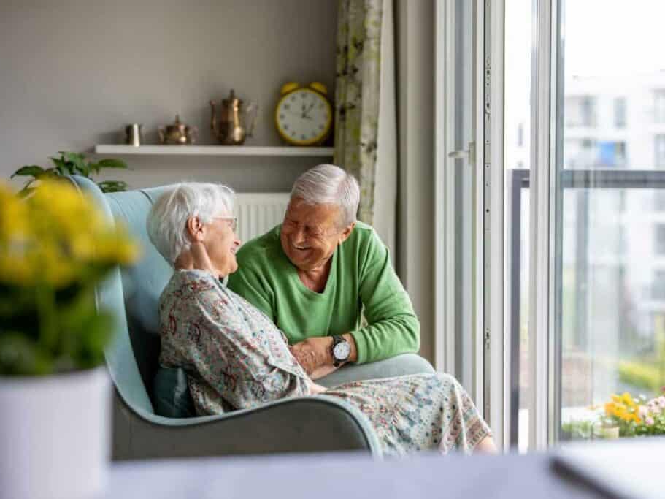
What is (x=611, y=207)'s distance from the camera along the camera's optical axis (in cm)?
221

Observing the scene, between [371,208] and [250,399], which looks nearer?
[250,399]

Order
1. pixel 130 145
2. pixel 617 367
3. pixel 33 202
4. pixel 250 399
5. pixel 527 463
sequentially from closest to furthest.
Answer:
pixel 33 202 → pixel 527 463 → pixel 250 399 → pixel 617 367 → pixel 130 145

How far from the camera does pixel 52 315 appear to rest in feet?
1.98

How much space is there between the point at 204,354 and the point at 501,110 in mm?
1605

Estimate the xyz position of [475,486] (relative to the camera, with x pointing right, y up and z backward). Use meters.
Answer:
(0.12, -0.20, -0.71)

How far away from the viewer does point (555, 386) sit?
2.60 m

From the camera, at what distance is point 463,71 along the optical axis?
3.33m

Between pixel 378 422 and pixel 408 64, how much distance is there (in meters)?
2.22

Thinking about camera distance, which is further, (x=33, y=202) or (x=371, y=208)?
(x=371, y=208)

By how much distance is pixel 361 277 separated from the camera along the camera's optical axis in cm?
244

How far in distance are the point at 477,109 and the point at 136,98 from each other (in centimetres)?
212

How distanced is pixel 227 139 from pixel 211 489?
3775mm

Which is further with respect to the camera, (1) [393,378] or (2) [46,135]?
(2) [46,135]

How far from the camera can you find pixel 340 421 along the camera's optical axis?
62.5 inches

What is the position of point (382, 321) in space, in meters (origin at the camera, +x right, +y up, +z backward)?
(0.14, -0.20, -2.35)

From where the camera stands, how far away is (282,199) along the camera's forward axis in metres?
4.42

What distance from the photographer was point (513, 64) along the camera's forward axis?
3.01 meters

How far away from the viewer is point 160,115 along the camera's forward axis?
4444mm

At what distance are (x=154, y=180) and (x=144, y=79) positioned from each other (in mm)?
539

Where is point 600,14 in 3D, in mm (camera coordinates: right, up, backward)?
(730, 641, -2266)

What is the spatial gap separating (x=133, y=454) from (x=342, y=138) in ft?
8.72

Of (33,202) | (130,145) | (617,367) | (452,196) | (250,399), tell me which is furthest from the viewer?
(130,145)
